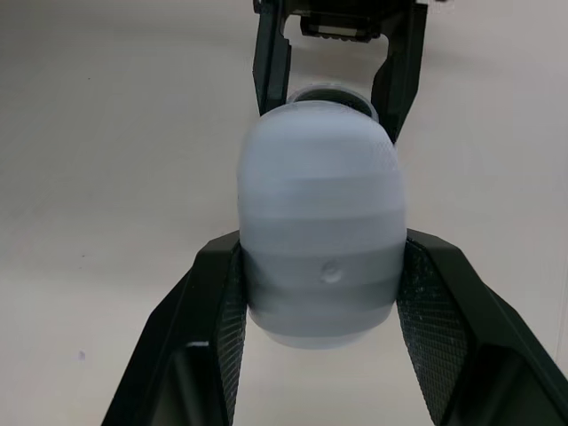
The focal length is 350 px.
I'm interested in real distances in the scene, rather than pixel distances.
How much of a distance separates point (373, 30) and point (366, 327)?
14.2 centimetres

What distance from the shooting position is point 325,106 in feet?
0.273

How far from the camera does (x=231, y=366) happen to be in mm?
69

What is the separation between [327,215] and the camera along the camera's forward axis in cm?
7.6

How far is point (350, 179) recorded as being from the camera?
0.076 m

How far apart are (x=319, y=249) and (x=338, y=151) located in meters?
0.022

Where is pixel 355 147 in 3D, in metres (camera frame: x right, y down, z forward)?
(0.016, -0.015, 0.078)

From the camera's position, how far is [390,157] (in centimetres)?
8.4

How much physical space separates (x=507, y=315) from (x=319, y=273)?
0.037 metres

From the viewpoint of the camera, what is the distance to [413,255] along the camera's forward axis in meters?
0.080

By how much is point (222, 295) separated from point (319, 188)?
1.20 inches

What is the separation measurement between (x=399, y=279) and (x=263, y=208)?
1.54 inches

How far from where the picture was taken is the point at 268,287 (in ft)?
0.264

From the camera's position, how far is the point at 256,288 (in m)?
0.082

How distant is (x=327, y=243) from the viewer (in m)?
0.077

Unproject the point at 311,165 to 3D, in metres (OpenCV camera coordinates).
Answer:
(0.006, -0.011, 0.076)

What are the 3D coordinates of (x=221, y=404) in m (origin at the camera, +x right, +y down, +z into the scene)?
(-0.012, 0.036, 0.064)
